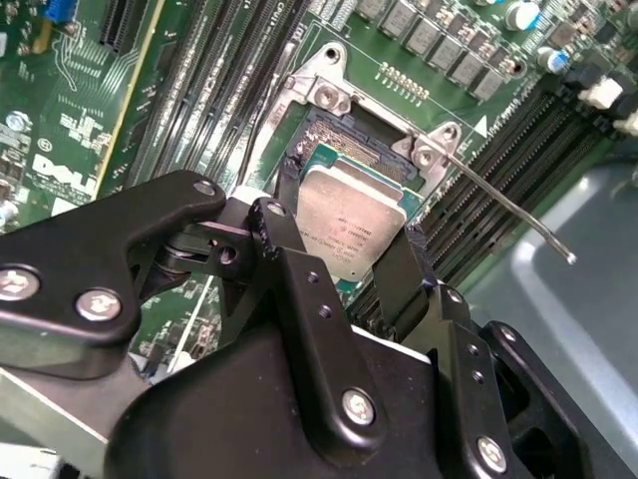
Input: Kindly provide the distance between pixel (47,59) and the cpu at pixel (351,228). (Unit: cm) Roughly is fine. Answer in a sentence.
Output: My estimate is 13 centimetres.
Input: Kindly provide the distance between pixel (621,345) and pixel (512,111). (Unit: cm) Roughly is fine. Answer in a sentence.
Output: My estimate is 9 centimetres.
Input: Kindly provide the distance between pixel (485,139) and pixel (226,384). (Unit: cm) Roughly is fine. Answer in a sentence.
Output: My estimate is 14 centimetres.
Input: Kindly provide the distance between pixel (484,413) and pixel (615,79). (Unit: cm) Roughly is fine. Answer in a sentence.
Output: My estimate is 13 centimetres.
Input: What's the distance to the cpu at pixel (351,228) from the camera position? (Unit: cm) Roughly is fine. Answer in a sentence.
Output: That's 15 centimetres.
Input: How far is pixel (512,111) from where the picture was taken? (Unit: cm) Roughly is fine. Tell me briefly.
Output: Depth: 15 centimetres.
